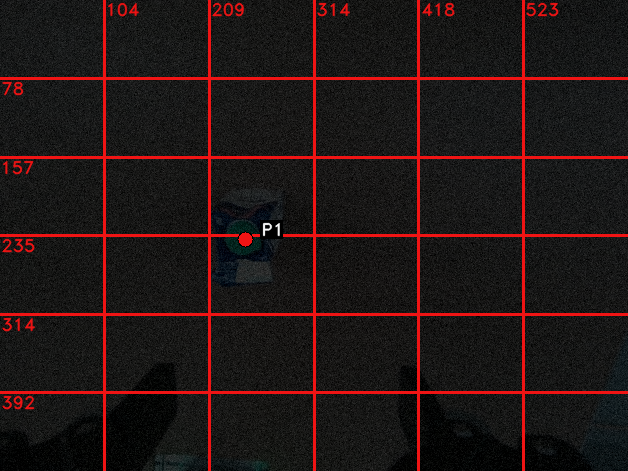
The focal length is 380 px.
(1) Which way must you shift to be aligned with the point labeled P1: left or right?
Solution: left
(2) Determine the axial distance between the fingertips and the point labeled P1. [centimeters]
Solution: 18.0
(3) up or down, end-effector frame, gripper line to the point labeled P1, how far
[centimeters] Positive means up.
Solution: 3.8
